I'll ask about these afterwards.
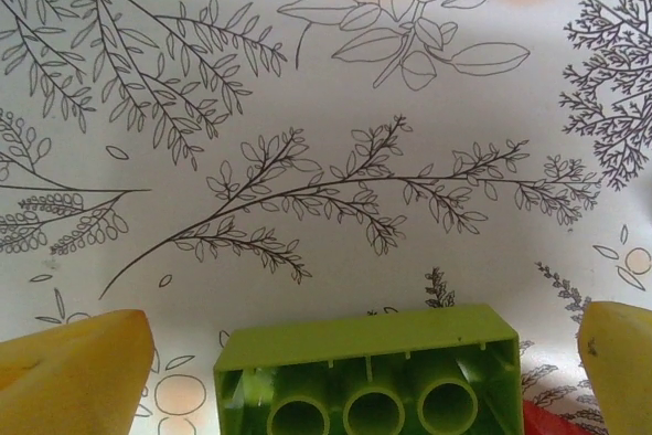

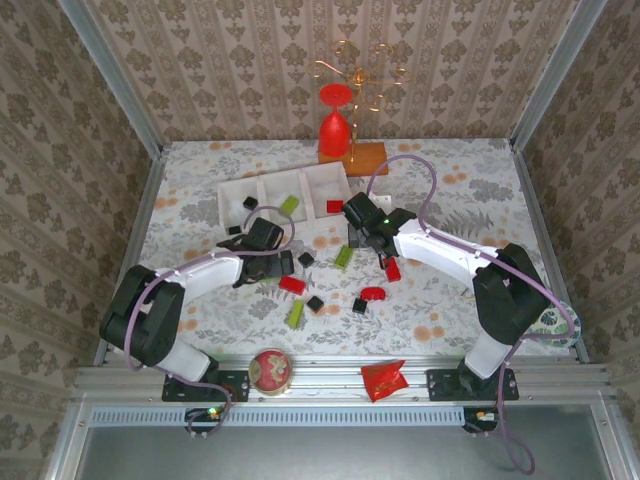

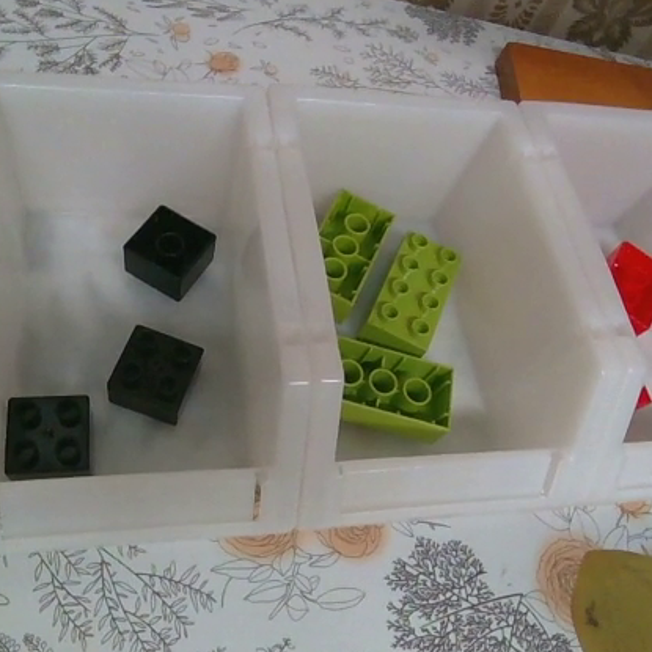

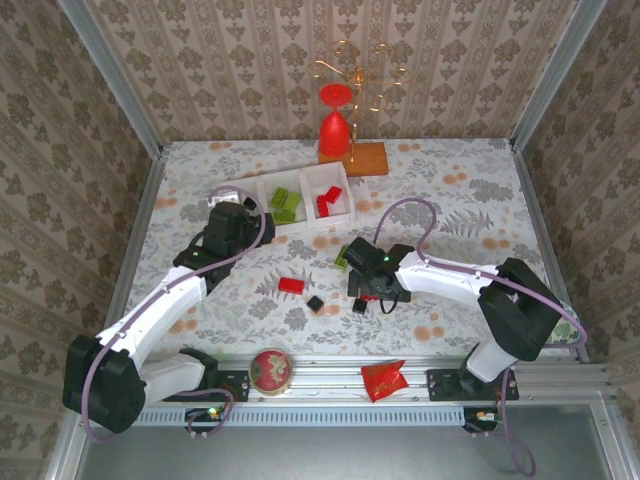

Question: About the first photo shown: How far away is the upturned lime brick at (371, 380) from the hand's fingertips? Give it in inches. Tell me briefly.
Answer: About 0.5 inches.

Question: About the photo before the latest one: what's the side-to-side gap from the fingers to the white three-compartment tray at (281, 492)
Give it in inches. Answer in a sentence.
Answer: My estimate is 0.3 inches right.

